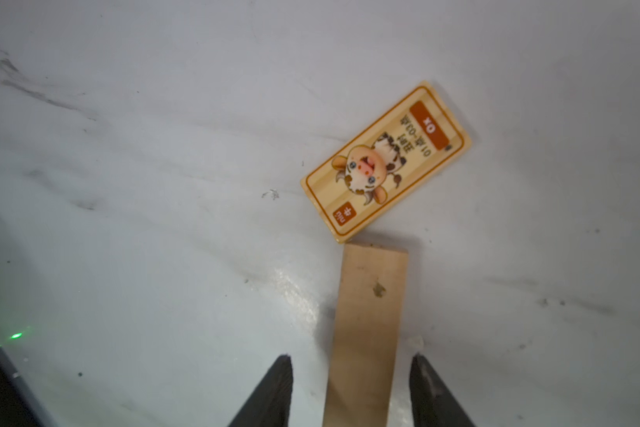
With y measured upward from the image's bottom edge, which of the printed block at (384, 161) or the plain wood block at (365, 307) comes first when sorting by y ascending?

the plain wood block

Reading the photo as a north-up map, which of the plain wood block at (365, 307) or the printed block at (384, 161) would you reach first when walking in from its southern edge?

the plain wood block

